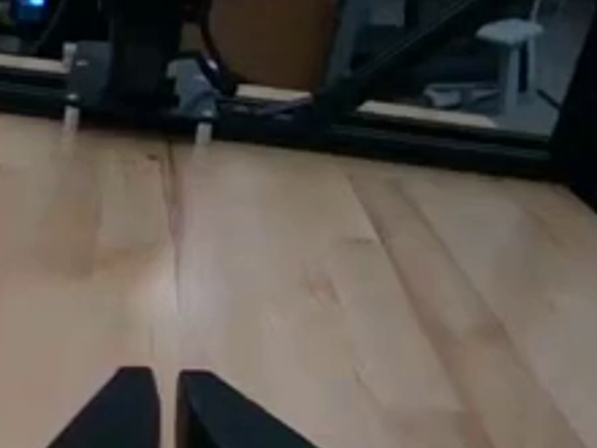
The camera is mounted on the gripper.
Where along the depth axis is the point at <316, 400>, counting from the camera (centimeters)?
41.5
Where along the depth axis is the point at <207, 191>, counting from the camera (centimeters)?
63.6
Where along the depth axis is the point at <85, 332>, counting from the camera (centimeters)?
42.5
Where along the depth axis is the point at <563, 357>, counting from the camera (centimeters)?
51.5
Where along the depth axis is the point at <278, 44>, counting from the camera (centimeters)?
251.2
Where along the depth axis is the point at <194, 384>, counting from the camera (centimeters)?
10.1
